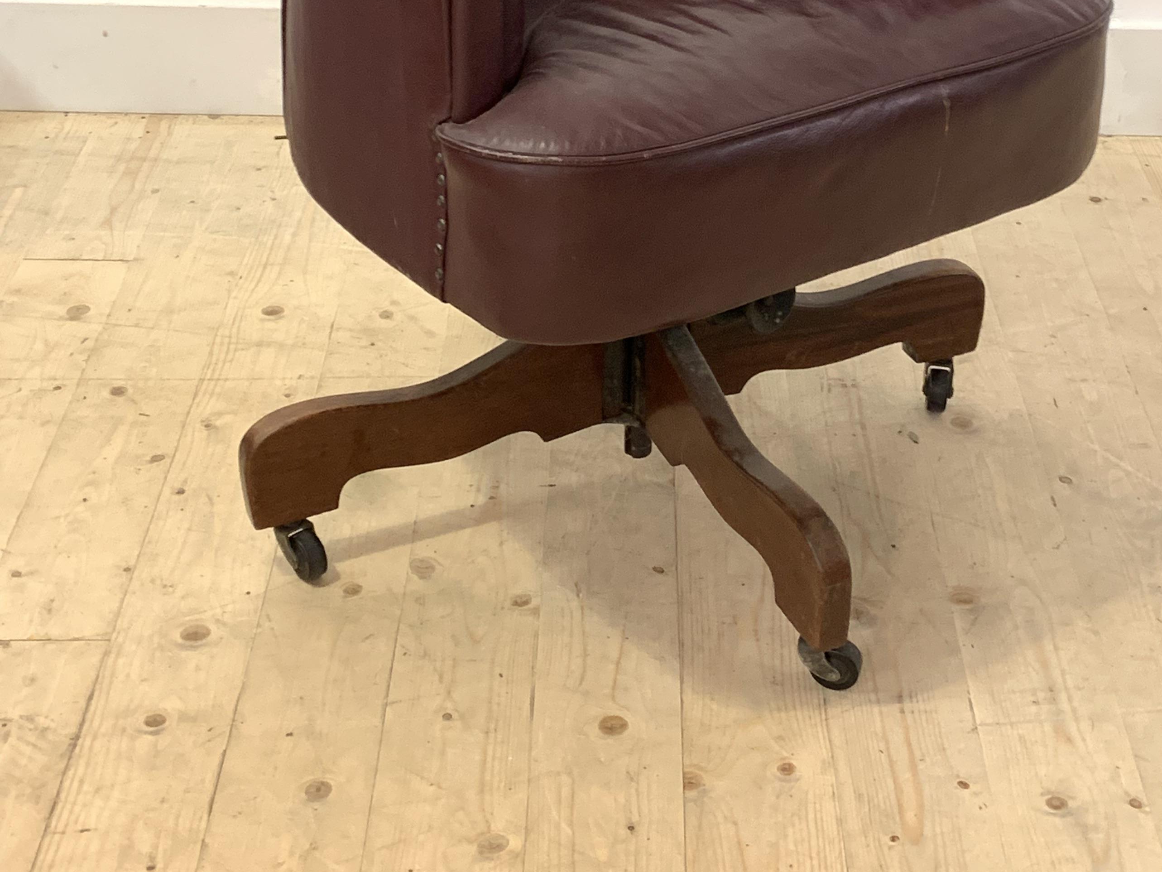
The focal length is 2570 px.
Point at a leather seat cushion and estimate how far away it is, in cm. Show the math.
Pixel: (756, 112)
Opposite edges: (449, 188), (1107, 18)
Apparent size = sqrt((1107 - 449)^2 + (188 - 18)^2) = 680 px
True size ≈ 44.5 cm
Depth = focal length * true size / apparent size = 2570 * 44.5 / 680 = 168.2 cm
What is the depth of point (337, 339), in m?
2.150
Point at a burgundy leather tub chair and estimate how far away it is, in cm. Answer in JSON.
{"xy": [638, 13], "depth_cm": 174.7}
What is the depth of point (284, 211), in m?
2.361
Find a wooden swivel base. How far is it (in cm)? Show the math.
Pixel: (650, 413)
Opposite edges: (240, 462), (946, 397)
Apparent size = sqrt((946 - 240)^2 + (462 - 397)^2) = 709 px
True size ≈ 51.5 cm
Depth = focal length * true size / apparent size = 2570 * 51.5 / 709 = 186.7 cm
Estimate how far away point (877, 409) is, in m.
2.079
